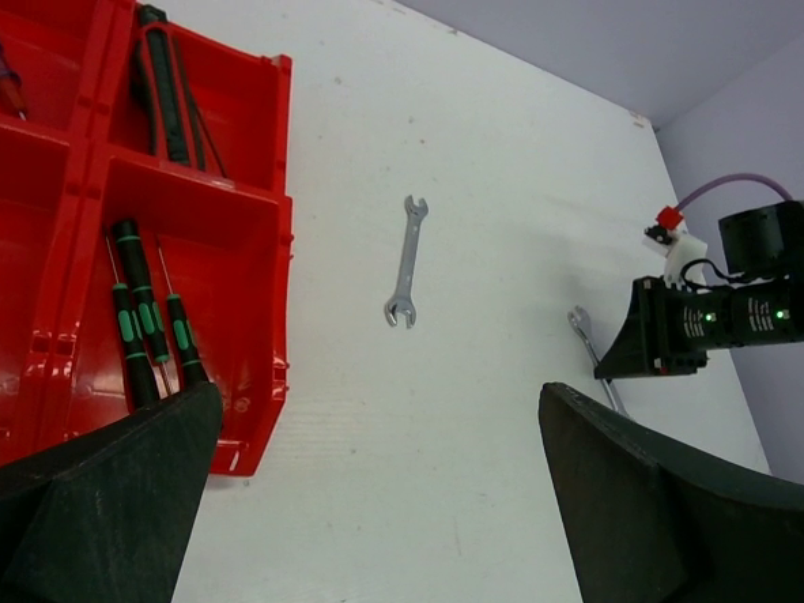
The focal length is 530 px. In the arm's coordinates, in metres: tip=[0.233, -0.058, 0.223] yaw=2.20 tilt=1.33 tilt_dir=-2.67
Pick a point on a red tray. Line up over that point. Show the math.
Red tray: at (46, 180)
Spot straight below the gripper: (188, 483)
Gap right in the picture ≈ -0.113 m
Gap up in the picture ≈ 0.159 m
Picture right, in the arm's axes = (cos(yaw), sin(yaw)) = (cos(2.20), sin(2.20)) = (-0.589, 0.808)
Picture up, in the arm's axes = (-sin(yaw), cos(yaw)) = (-0.808, -0.589)
Move = gap right × picture right + gap up × picture up = -0.113 × (-0.589, 0.808) + 0.159 × (-0.808, -0.589) = (-0.062, -0.185) m
New position = tip + move = (0.233, -0.058) + (-0.062, -0.185) = (0.171, -0.243) m
Length of the move = √((-0.062)² + (-0.185)²) = 0.195 m
Lined up before the move (within 0.02 m)? 0.195 ≥ 0.02, so no
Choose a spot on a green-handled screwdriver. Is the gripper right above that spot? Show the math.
Green-handled screwdriver: at (197, 370)
Spot straight below the gripper: (188, 483)
Gap right in the picture ≈ -0.007 m
Gap up in the picture ≈ 0.070 m
Picture right, in the arm's axes = (cos(yaw), sin(yaw)) = (cos(2.20), sin(2.20)) = (-0.589, 0.808)
Picture up, in the arm's axes = (-sin(yaw), cos(yaw)) = (-0.808, -0.589)
Move = gap right × picture right + gap up × picture up = -0.007 × (-0.589, 0.808) + 0.070 × (-0.808, -0.589) = (-0.052, -0.047) m
New position = tip + move = (0.233, -0.058) + (-0.052, -0.047) = (0.181, -0.105) m
Length of the move = √((-0.052)² + (-0.047)²) = 0.070 m
Lined up (within 0.02 m)? 0.070 ≥ 0.02, so no
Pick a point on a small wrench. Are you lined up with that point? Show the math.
Small wrench: at (400, 302)
Spot straight below the gripper: (188, 483)
Gap right in the picture ≈ 0.160 m
Gap up in the picture ≈ 0.167 m
Picture right, in the arm's axes = (cos(yaw), sin(yaw)) = (cos(2.20), sin(2.20)) = (-0.589, 0.808)
Picture up, in the arm's axes = (-sin(yaw), cos(yaw)) = (-0.808, -0.589)
Move = gap right × picture right + gap up × picture up = 0.160 × (-0.589, 0.808) + 0.167 × (-0.808, -0.589) = (-0.229, 0.031) m
New position = tip + move = (0.233, -0.058) + (-0.229, 0.031) = (0.004, -0.027) m
Length of the move = √((-0.229)² + 0.031²) = 0.231 m
Lined up (within 0.02 m)? 0.231 ≥ 0.02, so no
